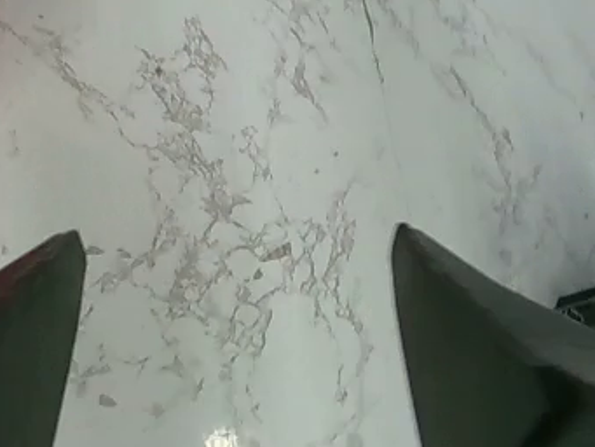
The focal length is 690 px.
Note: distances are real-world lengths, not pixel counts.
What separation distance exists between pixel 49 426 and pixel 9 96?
14.24 inches

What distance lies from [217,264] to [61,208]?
0.108m

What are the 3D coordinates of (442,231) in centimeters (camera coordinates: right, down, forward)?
(11.0, 0.5, 53.9)

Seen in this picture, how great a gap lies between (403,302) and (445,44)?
0.490m

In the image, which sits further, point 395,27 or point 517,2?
point 517,2

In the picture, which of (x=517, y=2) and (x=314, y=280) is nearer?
(x=314, y=280)

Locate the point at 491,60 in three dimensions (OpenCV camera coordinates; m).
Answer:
(0.170, -0.144, 0.606)

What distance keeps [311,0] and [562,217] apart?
0.276m

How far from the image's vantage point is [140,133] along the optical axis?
46.2 centimetres

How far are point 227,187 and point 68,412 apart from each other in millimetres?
178

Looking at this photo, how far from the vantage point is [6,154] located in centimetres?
42.2

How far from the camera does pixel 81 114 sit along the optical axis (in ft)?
1.470

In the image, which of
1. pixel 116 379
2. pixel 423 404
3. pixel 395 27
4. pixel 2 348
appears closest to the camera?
pixel 2 348

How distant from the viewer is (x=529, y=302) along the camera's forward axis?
103mm

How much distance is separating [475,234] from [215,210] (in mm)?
212

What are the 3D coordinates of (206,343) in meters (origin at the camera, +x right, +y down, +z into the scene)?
(-0.059, 0.076, 0.446)

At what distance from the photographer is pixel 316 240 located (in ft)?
1.625

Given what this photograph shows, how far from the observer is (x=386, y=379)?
1.607ft

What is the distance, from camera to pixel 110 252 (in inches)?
17.12

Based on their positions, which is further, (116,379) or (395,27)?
(395,27)

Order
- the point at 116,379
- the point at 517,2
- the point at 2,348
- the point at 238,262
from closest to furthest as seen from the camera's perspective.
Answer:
the point at 2,348 → the point at 116,379 → the point at 238,262 → the point at 517,2

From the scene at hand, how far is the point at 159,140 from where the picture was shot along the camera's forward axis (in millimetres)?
467

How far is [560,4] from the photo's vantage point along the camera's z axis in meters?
0.662
